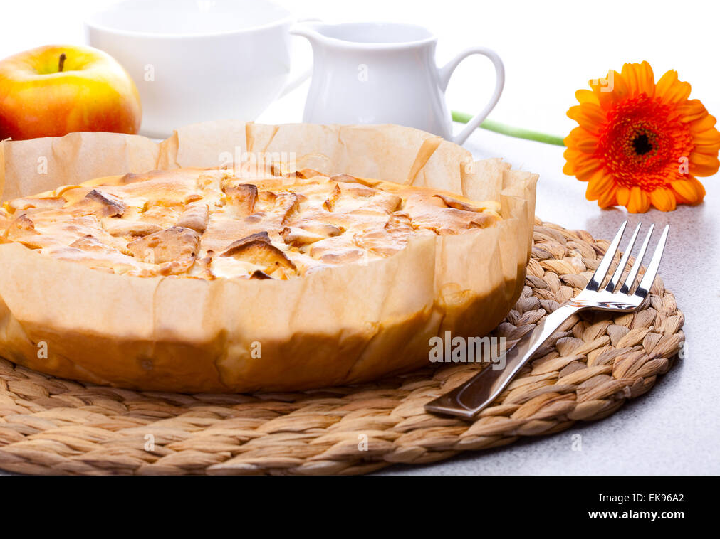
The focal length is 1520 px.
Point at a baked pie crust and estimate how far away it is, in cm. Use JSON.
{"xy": [223, 252], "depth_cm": 62.1}
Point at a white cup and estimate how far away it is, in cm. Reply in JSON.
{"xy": [199, 55], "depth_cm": 85.1}
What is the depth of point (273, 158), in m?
0.758
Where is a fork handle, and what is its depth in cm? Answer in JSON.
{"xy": [503, 373], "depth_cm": 56.6}
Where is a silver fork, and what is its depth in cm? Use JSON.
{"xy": [556, 319], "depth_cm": 60.0}
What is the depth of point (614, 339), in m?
0.602
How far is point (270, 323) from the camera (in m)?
0.544
